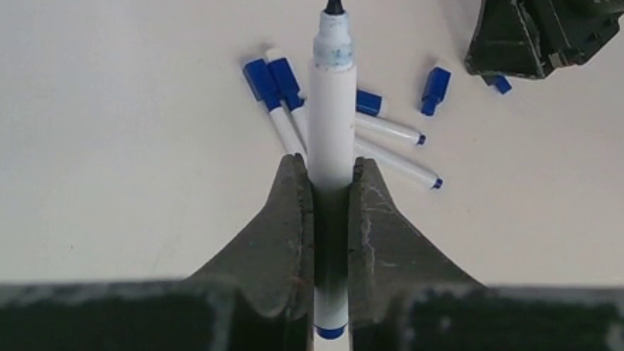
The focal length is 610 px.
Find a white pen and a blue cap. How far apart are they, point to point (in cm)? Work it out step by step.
White pen: at (333, 72), depth ≈ 11.2 cm
Blue cap: at (262, 84), depth ≈ 37.4 cm
Gap across the image ≈ 4.8 cm
Depth gap = 37.4 - 11.2 = 26.2 cm
Distance = sqrt(gap across the image^2 + depth gap^2) = sqrt(4.8^2 + 26.2^2) = 26.6 cm
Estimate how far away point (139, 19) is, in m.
0.38
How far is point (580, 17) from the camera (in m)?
0.34
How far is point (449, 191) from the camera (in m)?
0.40
